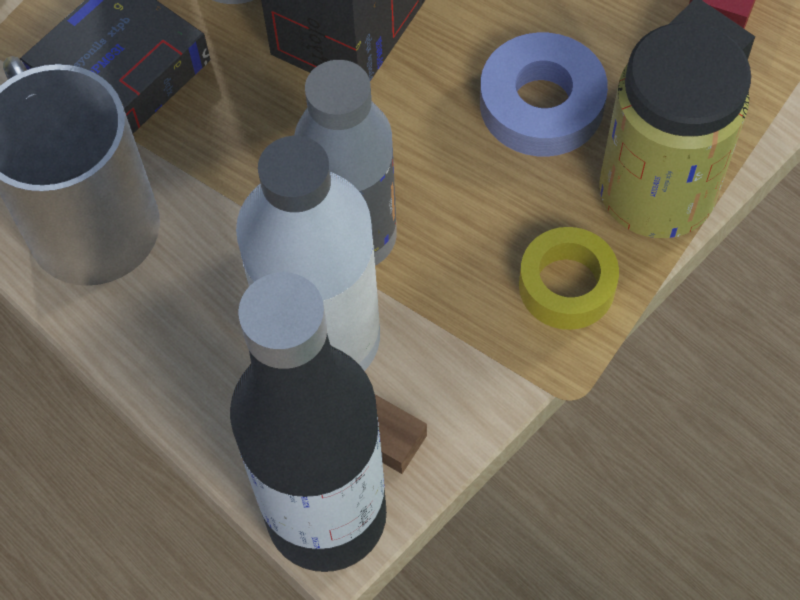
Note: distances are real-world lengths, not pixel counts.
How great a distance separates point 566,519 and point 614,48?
3.038 ft

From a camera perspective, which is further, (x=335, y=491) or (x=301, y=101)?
(x=301, y=101)

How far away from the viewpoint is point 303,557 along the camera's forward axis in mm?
683

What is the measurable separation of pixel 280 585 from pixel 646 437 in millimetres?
462

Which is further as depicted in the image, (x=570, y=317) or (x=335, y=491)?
(x=570, y=317)

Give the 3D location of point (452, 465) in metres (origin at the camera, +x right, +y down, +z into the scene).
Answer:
(0.026, 0.083, 0.723)

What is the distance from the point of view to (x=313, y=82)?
660 mm

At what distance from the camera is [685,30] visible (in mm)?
696

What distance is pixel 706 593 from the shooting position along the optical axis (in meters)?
1.624

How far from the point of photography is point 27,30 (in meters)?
0.847

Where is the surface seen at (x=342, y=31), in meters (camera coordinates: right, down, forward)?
(-0.031, -0.144, 0.772)

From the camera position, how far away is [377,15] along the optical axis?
0.786 m

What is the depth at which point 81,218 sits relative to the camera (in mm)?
711

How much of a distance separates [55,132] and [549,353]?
28.4 cm

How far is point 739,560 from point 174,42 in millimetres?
1071

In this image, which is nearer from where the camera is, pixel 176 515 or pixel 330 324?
pixel 330 324

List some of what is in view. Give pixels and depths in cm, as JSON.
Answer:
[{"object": "mug", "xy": [60, 147], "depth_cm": 77.2}]

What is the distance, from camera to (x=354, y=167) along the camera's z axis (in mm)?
682
